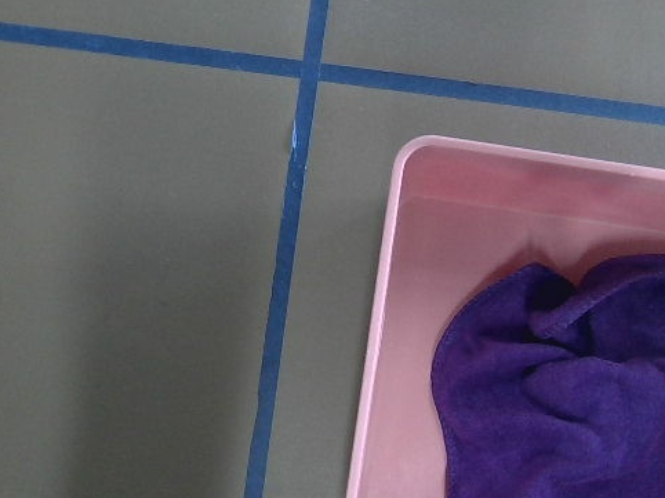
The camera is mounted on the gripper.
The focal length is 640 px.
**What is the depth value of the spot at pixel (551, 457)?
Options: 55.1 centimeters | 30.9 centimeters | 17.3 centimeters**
30.9 centimeters

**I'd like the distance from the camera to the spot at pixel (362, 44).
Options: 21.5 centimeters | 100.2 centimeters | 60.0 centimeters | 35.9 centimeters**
35.9 centimeters

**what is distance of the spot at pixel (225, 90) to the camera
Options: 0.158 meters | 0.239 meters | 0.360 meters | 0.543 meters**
0.360 meters

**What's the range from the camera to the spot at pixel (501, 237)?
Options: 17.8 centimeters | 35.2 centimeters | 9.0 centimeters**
35.2 centimeters

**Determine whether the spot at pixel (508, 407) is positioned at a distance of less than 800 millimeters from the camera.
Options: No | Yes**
Yes

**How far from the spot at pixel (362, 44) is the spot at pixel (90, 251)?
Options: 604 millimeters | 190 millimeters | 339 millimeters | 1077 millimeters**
190 millimeters

